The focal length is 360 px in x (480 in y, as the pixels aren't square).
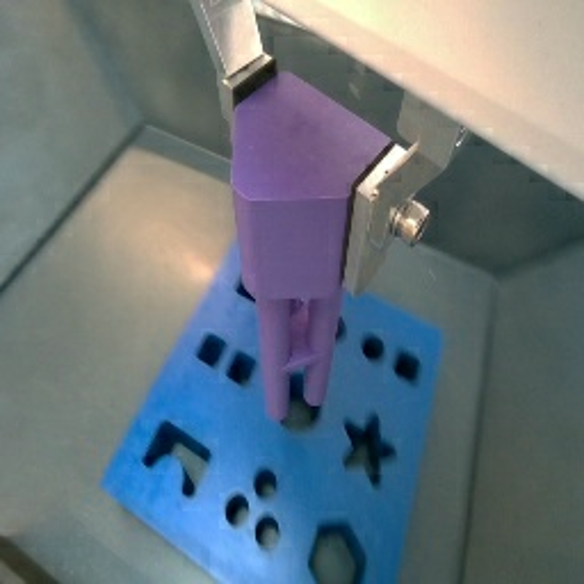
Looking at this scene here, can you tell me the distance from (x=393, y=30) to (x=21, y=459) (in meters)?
0.409

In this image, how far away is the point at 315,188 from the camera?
104 millimetres

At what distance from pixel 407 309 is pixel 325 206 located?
33.5 centimetres

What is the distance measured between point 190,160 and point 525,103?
1.666ft

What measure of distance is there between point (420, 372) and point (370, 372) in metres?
0.046

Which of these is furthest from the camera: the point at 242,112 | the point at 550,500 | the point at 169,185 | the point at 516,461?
the point at 169,185

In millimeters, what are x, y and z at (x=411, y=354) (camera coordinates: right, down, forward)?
(118, 44, 332)

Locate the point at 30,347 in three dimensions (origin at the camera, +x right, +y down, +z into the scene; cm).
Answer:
(-27.8, 4.6, 38.5)

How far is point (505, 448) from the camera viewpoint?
314mm

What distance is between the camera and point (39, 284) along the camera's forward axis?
1.385 ft

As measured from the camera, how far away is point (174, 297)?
41.6 centimetres

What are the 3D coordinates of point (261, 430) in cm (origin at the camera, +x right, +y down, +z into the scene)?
(-2.0, 8.7, 29.9)

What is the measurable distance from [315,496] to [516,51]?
263 millimetres

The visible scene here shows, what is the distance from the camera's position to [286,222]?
107mm

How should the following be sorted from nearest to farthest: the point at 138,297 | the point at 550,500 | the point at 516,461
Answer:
the point at 550,500
the point at 516,461
the point at 138,297

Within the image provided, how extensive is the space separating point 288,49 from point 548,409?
37.4 cm

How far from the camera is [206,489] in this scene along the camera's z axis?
0.278 metres

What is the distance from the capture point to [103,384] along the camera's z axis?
36.8cm

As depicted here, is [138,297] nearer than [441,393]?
No

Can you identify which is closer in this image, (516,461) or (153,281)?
(516,461)

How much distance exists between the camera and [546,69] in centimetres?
6.0

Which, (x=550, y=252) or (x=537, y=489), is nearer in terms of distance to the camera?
(x=537, y=489)

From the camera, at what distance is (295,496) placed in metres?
0.277
